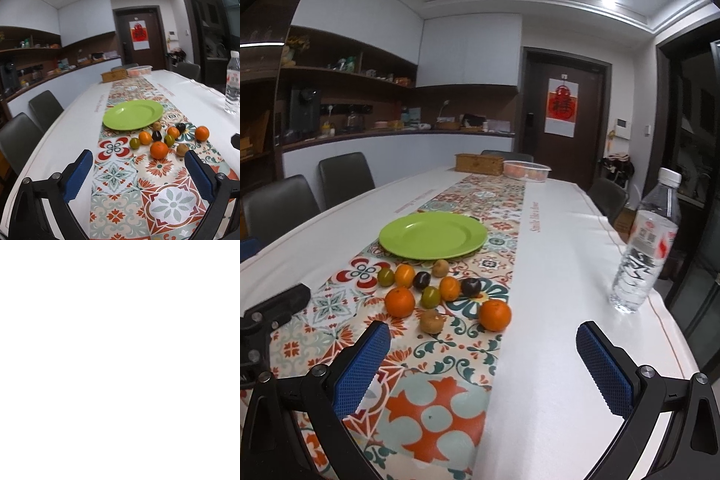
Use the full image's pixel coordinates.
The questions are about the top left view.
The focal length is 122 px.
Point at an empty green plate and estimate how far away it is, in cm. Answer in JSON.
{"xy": [133, 114], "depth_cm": 45.0}
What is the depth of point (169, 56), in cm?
217.3
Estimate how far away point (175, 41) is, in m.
2.114
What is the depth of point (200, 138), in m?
0.266
